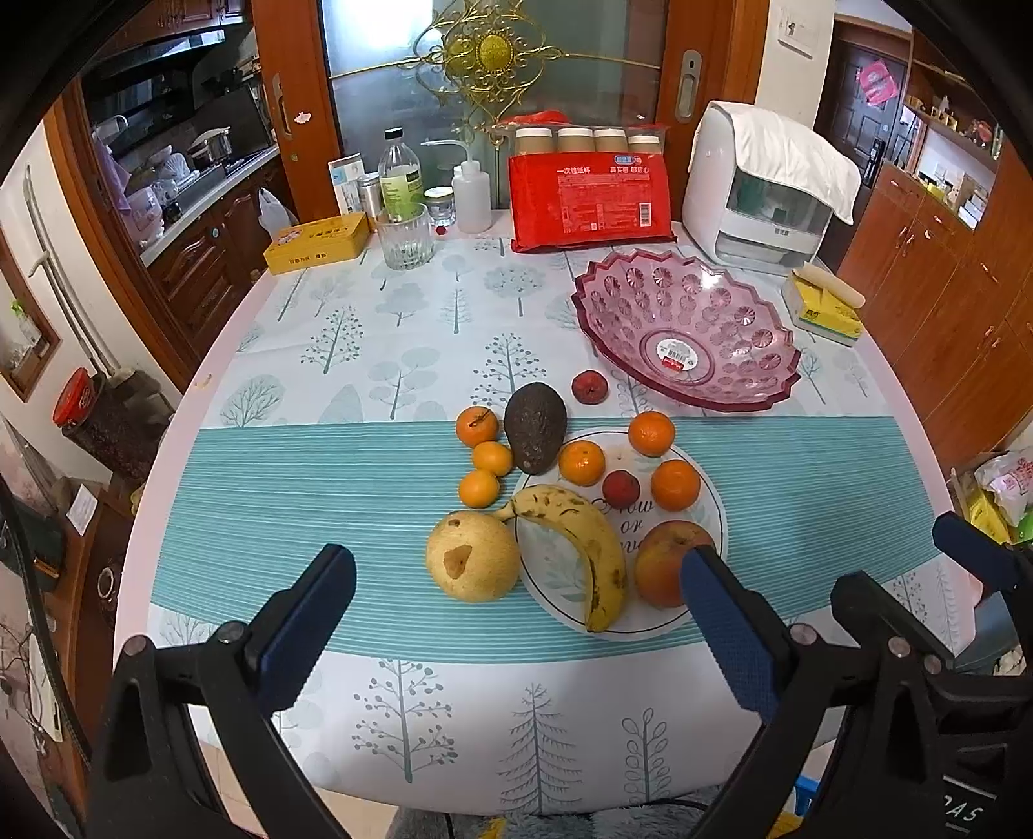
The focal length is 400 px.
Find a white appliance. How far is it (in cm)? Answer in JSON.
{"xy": [766, 188], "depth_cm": 44.9}
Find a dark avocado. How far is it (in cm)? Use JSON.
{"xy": [536, 412], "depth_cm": 34.1}
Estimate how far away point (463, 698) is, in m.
0.254
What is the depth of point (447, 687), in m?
0.259
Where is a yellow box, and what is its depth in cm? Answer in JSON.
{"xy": [328, 240], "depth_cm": 55.9}
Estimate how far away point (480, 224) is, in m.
0.618
